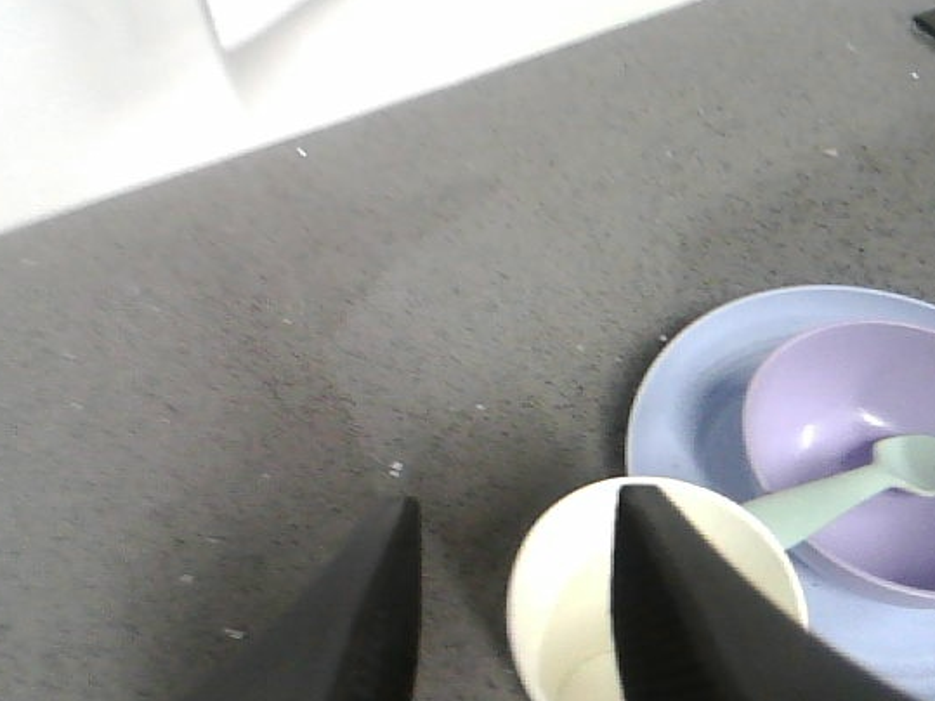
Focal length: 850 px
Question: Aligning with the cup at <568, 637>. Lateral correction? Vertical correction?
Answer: 2.1 cm to the right, 13.8 cm down

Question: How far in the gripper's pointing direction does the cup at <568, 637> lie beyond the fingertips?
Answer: 13.8 cm

